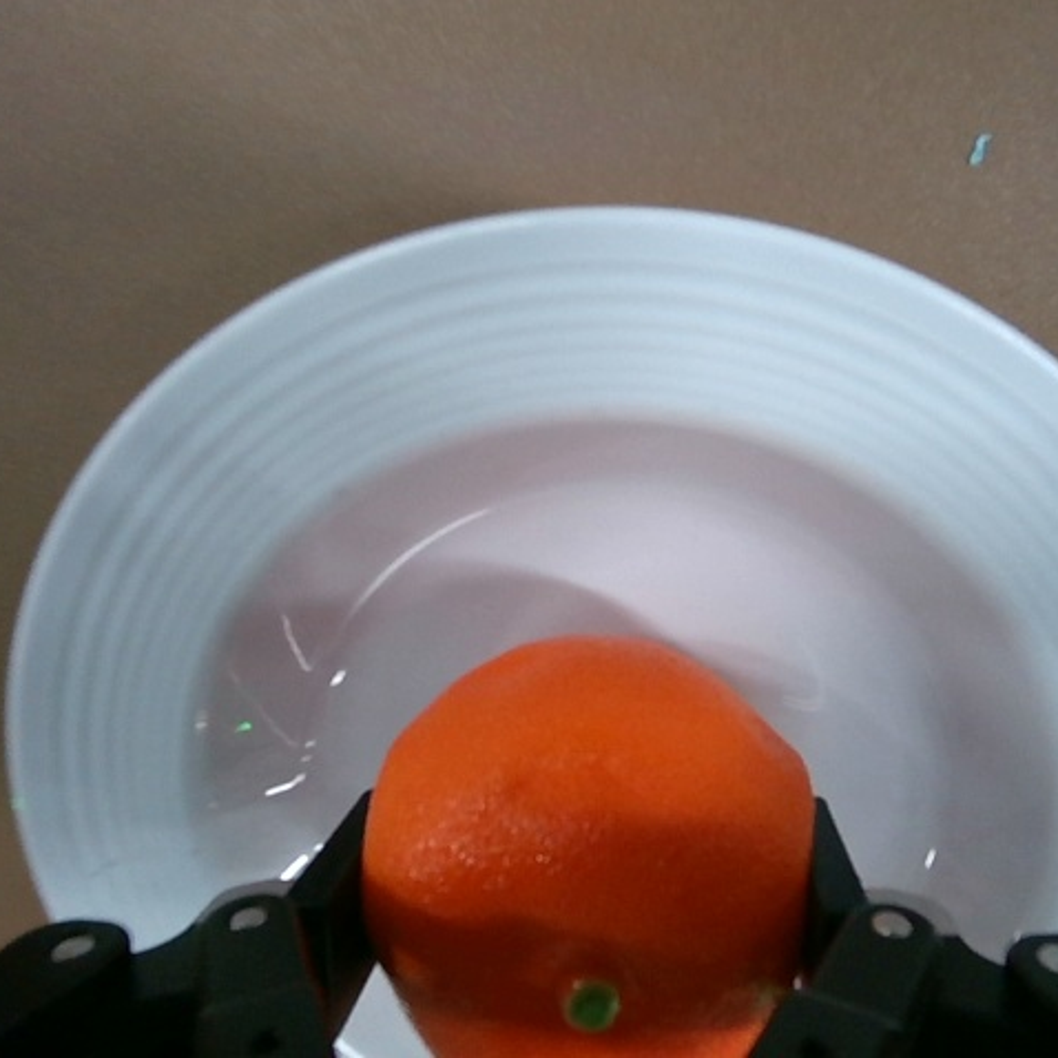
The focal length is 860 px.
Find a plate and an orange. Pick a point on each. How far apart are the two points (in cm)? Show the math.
Plate: at (665, 372), depth: about 14.4 cm
Orange: at (589, 837), depth: about 11.1 cm
Gap across the image: about 6.7 cm
Depth gap = 14.4 - 11.1 = 3.3 cm
Total distance = sqrt(gap across the image^2 + depth gap^2) = sqrt(6.7^2 + 3.3^2) = 7.5 cm
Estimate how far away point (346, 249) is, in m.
0.152
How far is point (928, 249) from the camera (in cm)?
14.6
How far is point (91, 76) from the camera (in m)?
0.145
